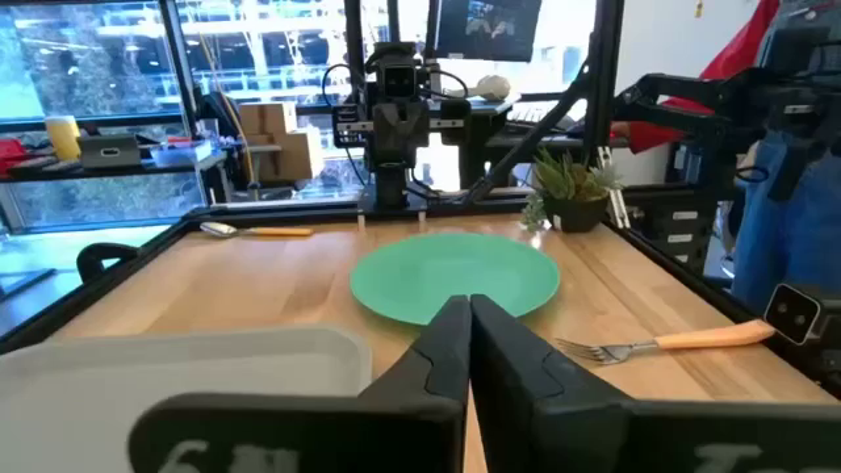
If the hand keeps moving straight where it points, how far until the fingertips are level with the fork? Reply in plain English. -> Approximately 23.7 centimetres.
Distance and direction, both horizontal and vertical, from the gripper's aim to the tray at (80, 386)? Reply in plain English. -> Shift 31.3 centimetres to the left and 19.2 centimetres down.
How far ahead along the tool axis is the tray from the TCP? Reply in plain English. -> Around 20.6 centimetres to go.
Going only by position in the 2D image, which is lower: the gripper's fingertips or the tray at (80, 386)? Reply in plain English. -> The tray at (80, 386) is lower in the 2D image.
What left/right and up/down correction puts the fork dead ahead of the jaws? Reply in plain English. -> It needs 28.3 centimetres to the right and 15.7 centimetres down.
